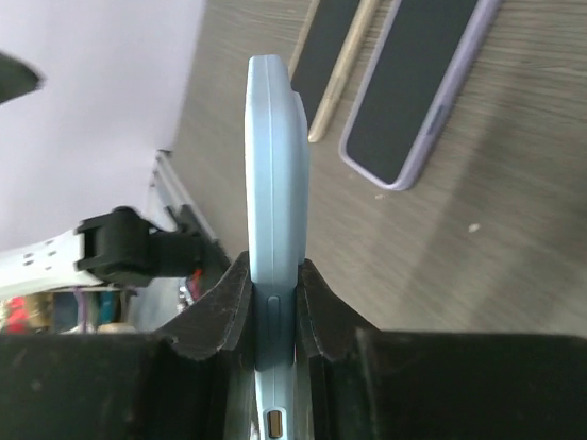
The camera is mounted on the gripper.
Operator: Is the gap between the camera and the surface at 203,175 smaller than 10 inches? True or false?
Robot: false
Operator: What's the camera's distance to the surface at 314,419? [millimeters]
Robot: Roughly 59 millimeters.
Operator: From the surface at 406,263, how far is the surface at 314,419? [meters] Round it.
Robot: Roughly 0.23 meters.
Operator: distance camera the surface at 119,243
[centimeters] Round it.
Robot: The depth is 48 centimeters.
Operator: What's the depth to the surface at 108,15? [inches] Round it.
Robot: 25 inches.
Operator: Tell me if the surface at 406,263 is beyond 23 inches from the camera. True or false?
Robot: false
